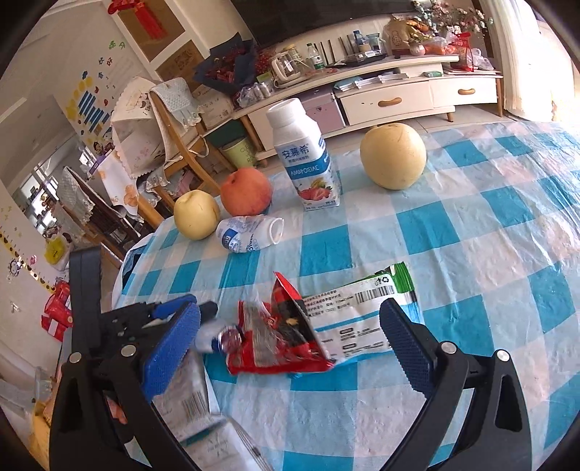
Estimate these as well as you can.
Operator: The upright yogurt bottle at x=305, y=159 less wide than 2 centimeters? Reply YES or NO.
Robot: NO
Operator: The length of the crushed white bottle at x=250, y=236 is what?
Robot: 9.2 centimeters
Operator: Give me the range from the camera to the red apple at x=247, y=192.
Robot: 30.0 centimeters
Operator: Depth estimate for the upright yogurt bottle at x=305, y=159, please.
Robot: 23.1 centimeters
